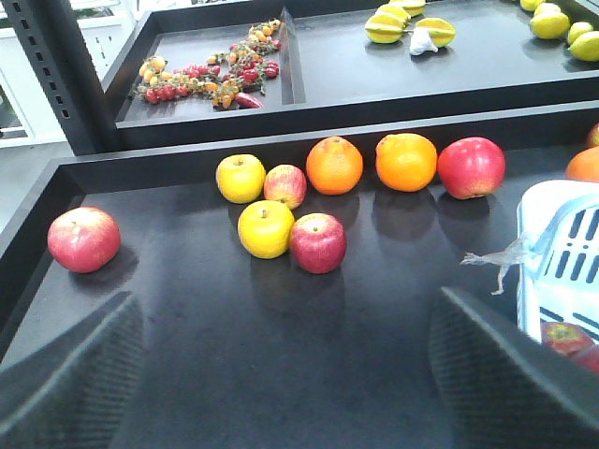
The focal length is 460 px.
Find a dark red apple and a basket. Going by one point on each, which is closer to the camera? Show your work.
Dark red apple: at (84, 236), depth ≈ 62.9 cm
Basket: at (558, 210), depth ≈ 37.9 cm
Compare the depths: 37.9 < 62.9
Closer to the camera: basket
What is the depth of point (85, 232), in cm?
63.1
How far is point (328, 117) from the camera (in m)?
0.860
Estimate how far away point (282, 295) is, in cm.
60.5
